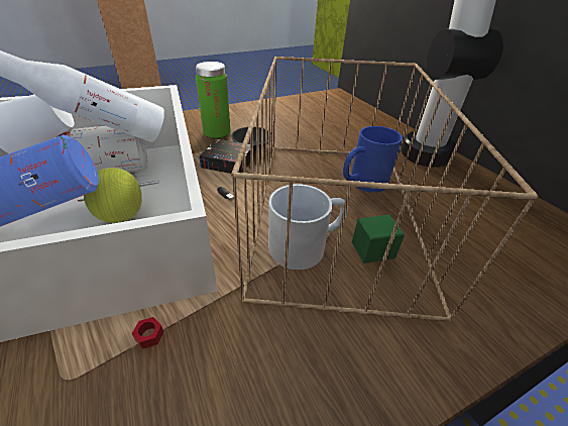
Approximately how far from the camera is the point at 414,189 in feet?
0.836

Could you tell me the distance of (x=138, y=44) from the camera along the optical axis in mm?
2398

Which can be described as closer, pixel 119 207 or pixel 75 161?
pixel 75 161

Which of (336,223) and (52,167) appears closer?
(52,167)

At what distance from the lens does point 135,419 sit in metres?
0.275

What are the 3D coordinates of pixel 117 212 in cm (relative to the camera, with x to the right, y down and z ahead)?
(-22.7, -0.1, 42.4)

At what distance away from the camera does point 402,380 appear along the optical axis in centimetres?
31.3

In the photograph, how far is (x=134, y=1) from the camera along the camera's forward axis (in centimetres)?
223.8

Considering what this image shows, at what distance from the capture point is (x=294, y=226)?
36.9cm

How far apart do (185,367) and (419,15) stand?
788 mm

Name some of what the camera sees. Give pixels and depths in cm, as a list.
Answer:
- jar (213, 99): 63.4 cm
- mug (301, 232): 37.4 cm

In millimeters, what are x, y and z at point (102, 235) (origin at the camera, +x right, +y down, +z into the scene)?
(-164, 21, 281)

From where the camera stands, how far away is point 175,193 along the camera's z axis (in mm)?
525

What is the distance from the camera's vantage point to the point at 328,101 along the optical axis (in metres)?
0.896

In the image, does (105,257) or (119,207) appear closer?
(105,257)

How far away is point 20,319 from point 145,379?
14.2 centimetres

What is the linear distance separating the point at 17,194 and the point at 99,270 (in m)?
0.144

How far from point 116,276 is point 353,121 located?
658mm
